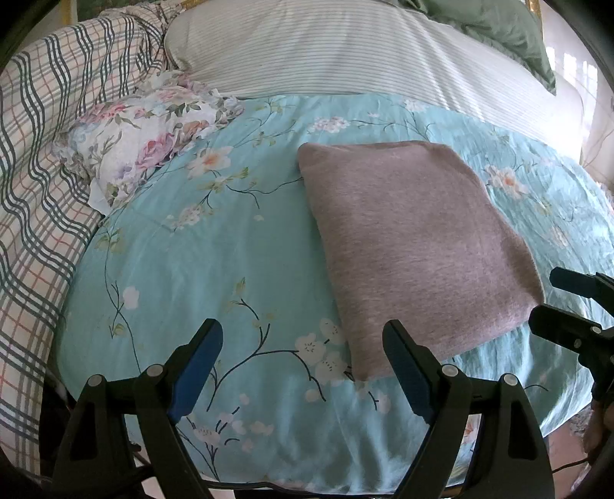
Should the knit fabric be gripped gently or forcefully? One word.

Gently

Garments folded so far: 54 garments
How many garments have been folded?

54 garments

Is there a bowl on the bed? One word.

No

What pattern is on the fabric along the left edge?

It has a plaid pattern of dark and reddish lines on a pale background.

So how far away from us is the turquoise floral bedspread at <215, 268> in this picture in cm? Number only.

23.4

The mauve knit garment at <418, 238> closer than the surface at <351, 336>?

no

